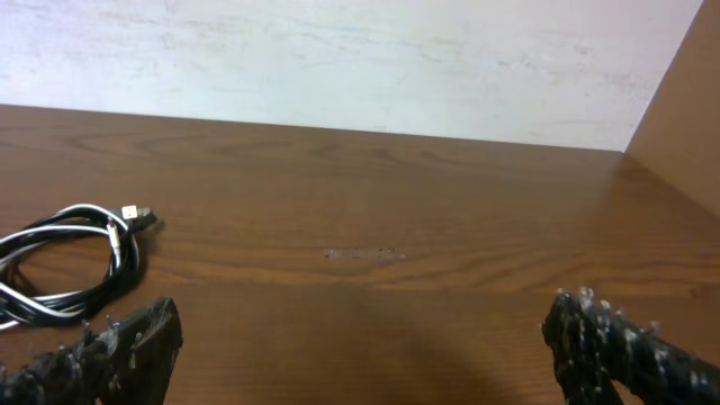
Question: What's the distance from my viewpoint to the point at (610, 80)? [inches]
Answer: 23.1

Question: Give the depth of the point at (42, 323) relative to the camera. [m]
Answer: 0.248

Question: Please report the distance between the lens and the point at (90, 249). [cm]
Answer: 32.6

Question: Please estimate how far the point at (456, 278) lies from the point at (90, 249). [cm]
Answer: 33.6

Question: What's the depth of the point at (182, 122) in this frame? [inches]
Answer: 22.4

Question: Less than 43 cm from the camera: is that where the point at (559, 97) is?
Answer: no

